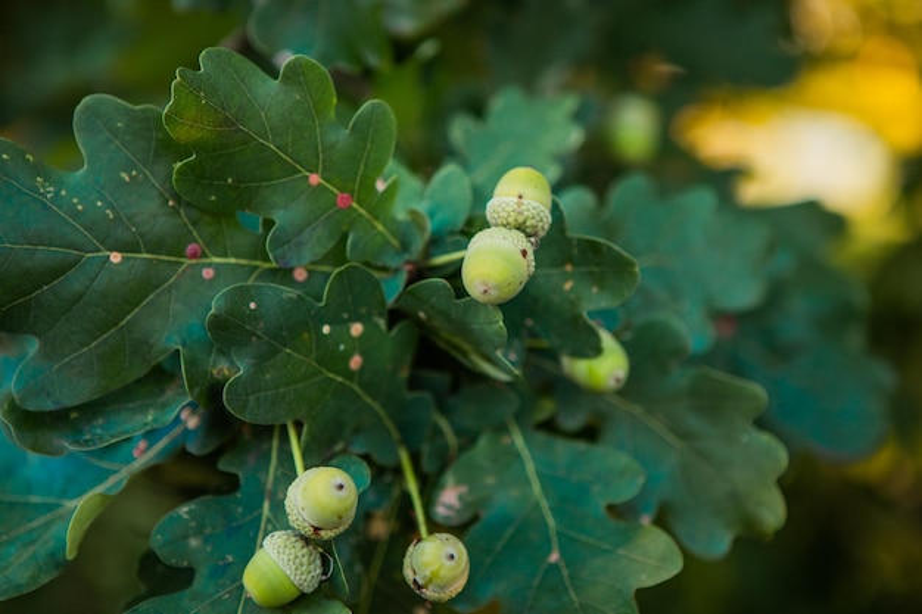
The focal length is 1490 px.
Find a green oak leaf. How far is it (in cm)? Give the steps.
Pixel: (290, 158)
Edges: (176, 81), (417, 249)
Span in the image = √((417 − 176)² + (249 − 81)²) = 294 px
Real span ≈ 7.4 cm
Distance from the camera = focal length × real span / span in the image = 1490 × 7.4 / 294 = 37.5 cm
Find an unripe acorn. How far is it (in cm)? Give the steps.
Pixel: (283, 570)
Edges: (249, 595), (314, 545)
Span in the image = √((314 − 249)² + (595 − 545)²) = 82 px
Real span ≈ 1.9 cm
Distance from the camera = focal length × real span / span in the image = 1490 × 1.9 / 82 = 34.5 cm
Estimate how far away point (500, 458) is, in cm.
41.2
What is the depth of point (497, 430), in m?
0.417
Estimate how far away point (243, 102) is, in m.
0.366
